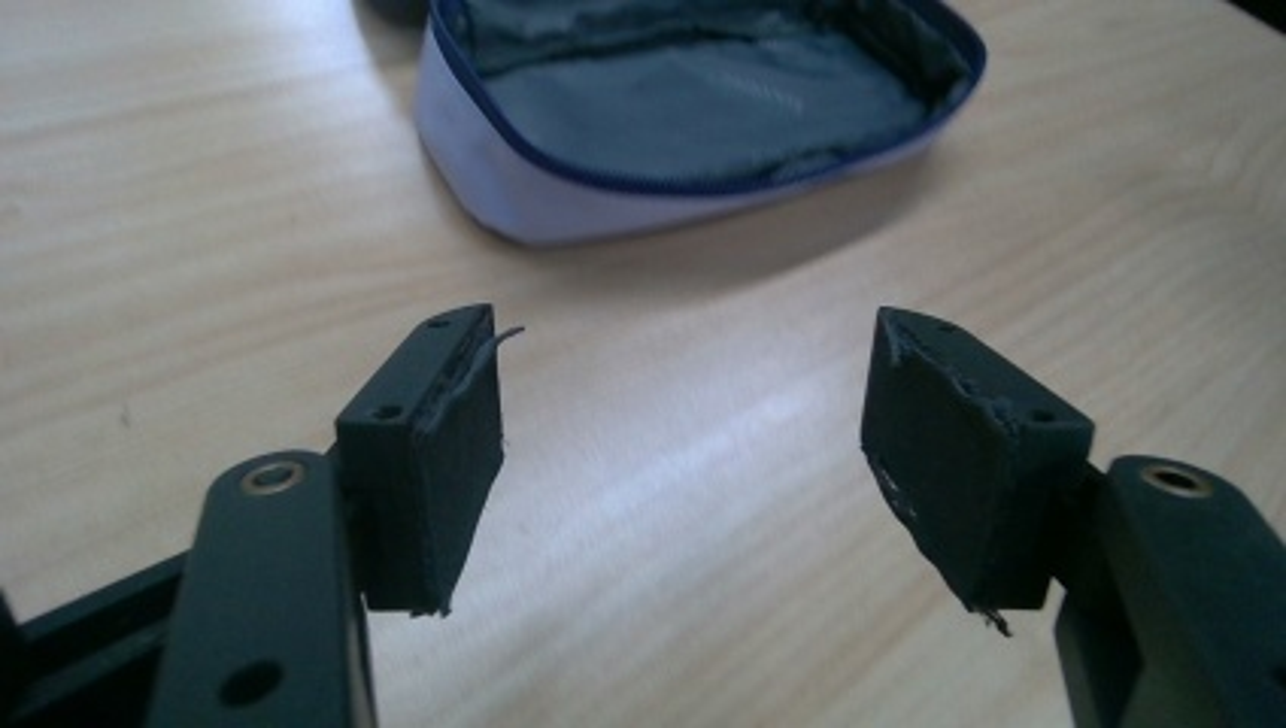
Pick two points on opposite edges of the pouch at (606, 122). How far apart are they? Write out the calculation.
True size ≈ 18.8 cm
Edge pixels: (417, 122), (944, 122)
Apparent size = 944 − 417 = 527 px
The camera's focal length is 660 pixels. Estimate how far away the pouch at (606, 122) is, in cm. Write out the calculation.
Depth = focal length × true size ÷ apparent size = 660 × 18.8 ÷ 527 = 23.5 cm
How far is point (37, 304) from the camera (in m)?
0.19
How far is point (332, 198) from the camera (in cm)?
22.6
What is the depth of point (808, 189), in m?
0.26
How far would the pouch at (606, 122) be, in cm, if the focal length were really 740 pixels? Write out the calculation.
Depth = focal length × true size ÷ apparent size = 740 × 18.8 ÷ 527 = 26.4 cm
